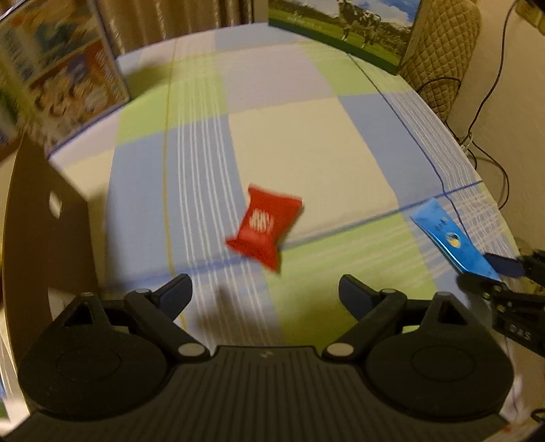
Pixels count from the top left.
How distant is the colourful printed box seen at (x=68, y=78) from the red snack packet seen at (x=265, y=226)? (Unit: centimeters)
30 centimeters
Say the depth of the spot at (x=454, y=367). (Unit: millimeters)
41 millimeters
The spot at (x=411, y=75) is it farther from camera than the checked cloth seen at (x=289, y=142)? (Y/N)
Y
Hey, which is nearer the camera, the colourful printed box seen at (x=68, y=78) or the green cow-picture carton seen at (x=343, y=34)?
the colourful printed box
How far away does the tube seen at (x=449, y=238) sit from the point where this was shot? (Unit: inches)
8 inches
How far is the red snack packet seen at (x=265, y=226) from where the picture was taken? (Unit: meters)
0.20 meters
